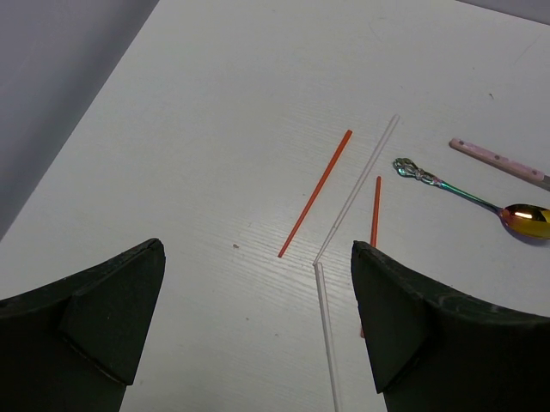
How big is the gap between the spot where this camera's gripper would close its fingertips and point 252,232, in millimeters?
238

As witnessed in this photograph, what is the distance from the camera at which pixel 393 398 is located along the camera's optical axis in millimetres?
98

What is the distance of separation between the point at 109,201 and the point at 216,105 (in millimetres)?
182

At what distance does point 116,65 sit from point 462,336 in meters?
0.538

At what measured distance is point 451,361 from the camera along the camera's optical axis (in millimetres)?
66

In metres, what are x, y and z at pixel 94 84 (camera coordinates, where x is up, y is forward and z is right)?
(0.175, 0.467, -0.244)

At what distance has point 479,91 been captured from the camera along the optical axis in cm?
46.5

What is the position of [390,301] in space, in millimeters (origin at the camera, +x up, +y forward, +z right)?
(-27, 100, 36)

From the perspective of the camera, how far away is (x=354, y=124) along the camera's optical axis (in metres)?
0.441

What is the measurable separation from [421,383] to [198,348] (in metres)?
0.302

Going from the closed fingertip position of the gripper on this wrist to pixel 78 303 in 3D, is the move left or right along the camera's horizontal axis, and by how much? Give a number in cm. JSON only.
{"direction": "left", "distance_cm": 4.2}

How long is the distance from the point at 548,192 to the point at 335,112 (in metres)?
0.282

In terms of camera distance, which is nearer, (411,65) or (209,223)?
(209,223)

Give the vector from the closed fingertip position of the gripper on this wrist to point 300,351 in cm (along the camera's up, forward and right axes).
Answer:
(-12.9, 19.4, 3.8)

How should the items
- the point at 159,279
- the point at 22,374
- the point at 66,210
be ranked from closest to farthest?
1. the point at 22,374
2. the point at 159,279
3. the point at 66,210

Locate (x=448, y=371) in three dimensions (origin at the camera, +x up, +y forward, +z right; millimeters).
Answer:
(-33, 68, 36)

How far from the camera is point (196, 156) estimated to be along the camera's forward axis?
0.419m

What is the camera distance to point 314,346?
1.134 feet

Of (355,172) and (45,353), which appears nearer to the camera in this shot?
(45,353)

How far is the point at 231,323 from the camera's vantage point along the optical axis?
0.352m

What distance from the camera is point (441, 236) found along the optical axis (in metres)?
0.390

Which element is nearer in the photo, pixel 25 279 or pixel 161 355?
pixel 161 355

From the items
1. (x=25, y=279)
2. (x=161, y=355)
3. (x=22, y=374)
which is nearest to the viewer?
(x=22, y=374)

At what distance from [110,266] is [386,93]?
1.466 ft

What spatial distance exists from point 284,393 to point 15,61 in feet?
1.504

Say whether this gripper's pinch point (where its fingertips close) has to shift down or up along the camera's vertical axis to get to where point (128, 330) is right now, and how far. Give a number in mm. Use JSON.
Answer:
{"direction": "down", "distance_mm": 24}

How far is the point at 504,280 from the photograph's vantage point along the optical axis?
37.4 cm
